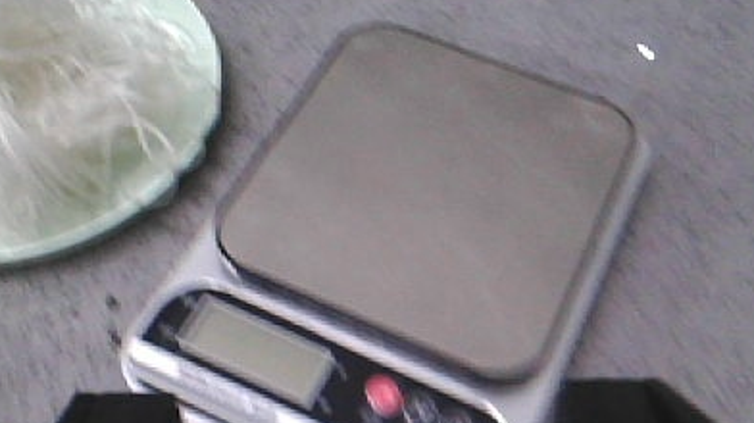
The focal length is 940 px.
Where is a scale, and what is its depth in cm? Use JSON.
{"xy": [366, 323], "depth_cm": 34.2}
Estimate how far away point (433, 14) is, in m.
0.478
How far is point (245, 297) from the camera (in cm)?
35.9
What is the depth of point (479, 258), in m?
0.356
